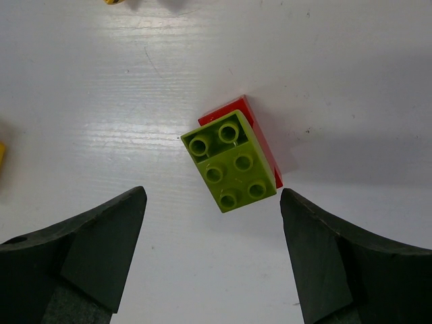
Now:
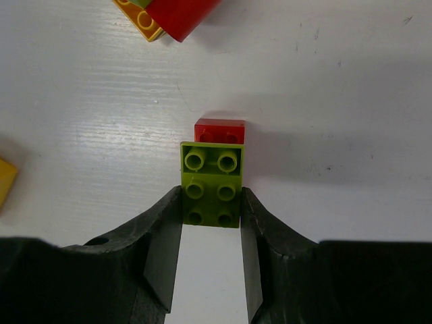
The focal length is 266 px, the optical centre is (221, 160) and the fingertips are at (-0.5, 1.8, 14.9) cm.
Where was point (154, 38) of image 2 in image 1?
[114, 1]
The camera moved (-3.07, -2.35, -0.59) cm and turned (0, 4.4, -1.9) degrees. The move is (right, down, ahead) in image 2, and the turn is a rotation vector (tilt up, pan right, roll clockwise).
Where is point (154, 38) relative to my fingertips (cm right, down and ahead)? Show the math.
In image 1: (114, 1)
Lens distortion: small
Corrected for the turn = (114, 1) rotated by (0, -4.4, 1.9) degrees = (95, -8)
Parallax in x = 95 − 154 = -59 px
Pixels from centre = 95 − 221 = -126 px
Depth = (focal length × move right − pixels from centre × move ahead) / parallax = (266 × (-3.07) − (-126) × (-0.59)) / (-59) = (-816.62 − 74.34) / (-59) = -890.96 / (-59) = 15.1 cm
Right of the camera = (x − centre x) × depth / focal length = (154 − 221) × 15.1 / 266 = -3.8 cm
Down from the camera = (y − centre y) × depth / focal length = (38 − 160) × 15.1 / 266 = -6.9 cm
From the fingertips = (right, down, depth) − fingertips = (-3.8, -6.9, 15.1) − (-0.5, 1.8, 14.9) = (-3.3, -8.7, 0.2) cm
Would the fingertips close on that exact spot? no
